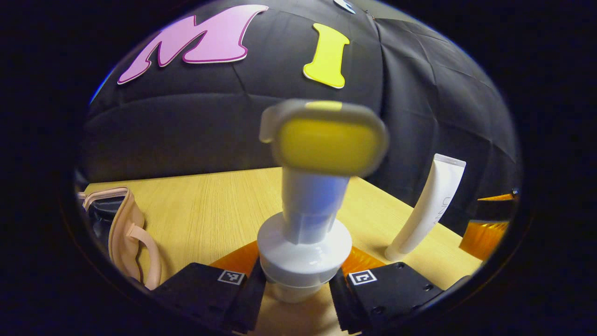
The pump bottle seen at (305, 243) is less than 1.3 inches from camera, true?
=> no
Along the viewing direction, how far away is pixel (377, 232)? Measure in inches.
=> 9.2 inches
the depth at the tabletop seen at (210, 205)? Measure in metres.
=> 0.258 metres
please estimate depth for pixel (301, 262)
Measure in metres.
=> 0.062 metres
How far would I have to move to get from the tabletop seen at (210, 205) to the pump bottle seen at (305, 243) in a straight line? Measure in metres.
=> 0.269 metres
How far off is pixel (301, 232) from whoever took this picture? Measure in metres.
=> 0.063 metres
